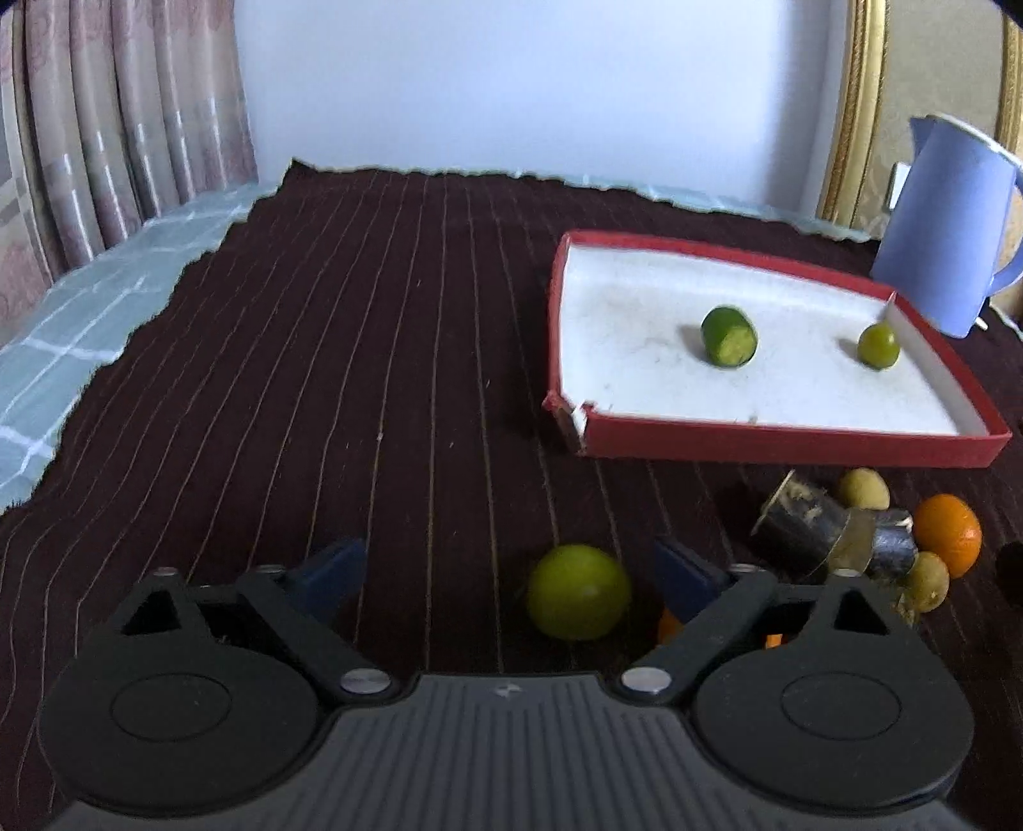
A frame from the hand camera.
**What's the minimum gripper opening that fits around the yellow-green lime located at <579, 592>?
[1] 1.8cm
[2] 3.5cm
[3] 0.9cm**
[2]

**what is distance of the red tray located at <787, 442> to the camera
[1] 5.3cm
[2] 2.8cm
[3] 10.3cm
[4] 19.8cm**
[4]

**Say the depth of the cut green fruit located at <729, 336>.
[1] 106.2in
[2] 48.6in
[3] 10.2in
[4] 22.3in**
[3]

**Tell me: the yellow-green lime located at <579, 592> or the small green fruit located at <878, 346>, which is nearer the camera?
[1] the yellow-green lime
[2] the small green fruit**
[1]

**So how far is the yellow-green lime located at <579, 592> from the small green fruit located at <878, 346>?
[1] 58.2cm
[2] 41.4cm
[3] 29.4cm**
[3]

